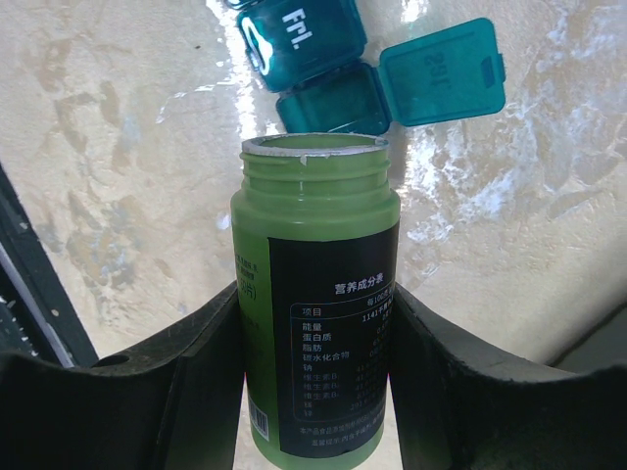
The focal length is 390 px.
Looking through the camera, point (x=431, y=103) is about 13 cm away.
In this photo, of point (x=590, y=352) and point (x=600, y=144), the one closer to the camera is point (x=600, y=144).
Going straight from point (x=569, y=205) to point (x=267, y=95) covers 15 cm.
